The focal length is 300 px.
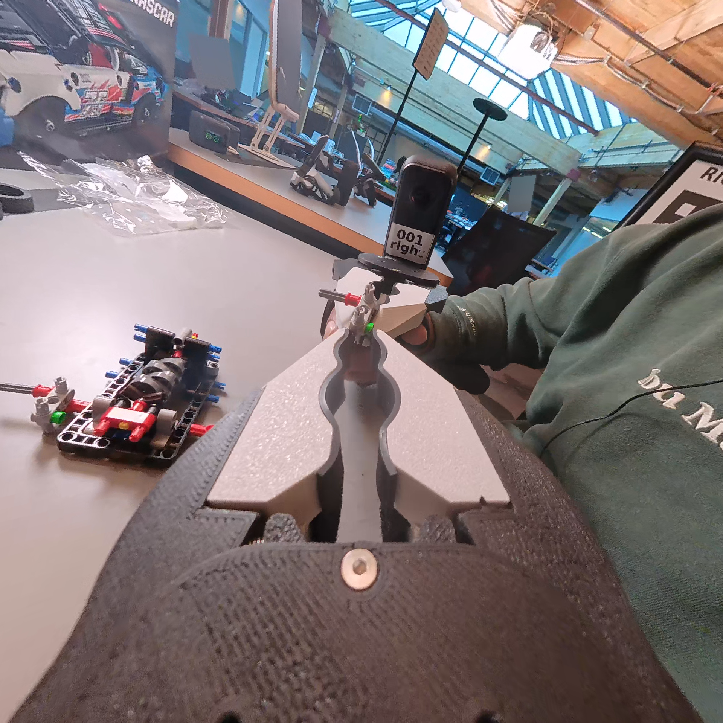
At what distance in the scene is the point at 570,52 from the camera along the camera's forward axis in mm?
3661

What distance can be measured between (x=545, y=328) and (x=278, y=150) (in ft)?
12.44

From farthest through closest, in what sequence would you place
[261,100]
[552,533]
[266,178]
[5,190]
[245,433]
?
[261,100]
[266,178]
[5,190]
[245,433]
[552,533]

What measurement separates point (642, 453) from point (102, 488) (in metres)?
0.32

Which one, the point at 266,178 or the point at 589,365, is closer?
the point at 589,365

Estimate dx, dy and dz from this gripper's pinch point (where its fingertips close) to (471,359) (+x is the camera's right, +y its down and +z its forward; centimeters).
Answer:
(15.0, 1.1, 26.2)

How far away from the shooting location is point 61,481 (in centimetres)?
15.3

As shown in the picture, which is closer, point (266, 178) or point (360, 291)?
point (360, 291)

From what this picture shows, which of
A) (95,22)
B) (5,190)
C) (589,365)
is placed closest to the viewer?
(589,365)

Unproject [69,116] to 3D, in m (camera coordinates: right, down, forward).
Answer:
(-0.393, -0.329, 0.408)

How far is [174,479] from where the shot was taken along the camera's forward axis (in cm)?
6.8

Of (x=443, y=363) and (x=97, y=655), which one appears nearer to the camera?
(x=97, y=655)

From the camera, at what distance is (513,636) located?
0.141 feet

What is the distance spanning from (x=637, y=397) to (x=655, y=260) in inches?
5.29

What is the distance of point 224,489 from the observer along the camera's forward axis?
6.6 centimetres

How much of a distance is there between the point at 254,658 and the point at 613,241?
0.42 metres

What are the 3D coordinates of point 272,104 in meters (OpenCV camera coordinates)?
(-0.274, -0.787, 0.929)

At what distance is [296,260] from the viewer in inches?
21.69

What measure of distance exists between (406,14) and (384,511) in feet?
22.60

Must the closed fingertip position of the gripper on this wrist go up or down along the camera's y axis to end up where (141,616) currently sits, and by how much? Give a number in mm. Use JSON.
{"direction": "down", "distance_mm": 52}

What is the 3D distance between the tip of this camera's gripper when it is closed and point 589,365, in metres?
0.23

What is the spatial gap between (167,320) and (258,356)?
0.286 feet

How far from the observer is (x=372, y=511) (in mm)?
211

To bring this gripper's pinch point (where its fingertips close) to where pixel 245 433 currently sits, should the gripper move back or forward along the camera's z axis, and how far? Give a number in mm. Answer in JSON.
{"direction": "back", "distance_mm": 73}

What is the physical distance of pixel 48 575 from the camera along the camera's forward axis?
0.413 ft

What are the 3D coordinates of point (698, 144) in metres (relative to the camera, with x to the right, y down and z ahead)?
(0.610, -0.393, 0.549)

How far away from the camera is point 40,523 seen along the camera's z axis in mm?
137
